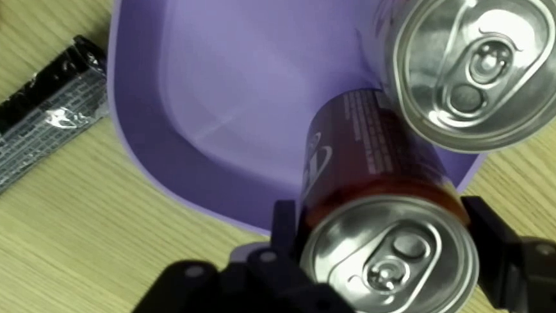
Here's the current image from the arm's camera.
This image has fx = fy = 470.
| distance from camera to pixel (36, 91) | 24.6 centimetres |
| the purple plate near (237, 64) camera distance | 24.7 centimetres |
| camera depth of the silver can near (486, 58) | 13.0 centimetres |
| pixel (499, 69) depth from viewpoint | 13.1 centimetres |
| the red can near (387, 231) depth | 13.8 centimetres |
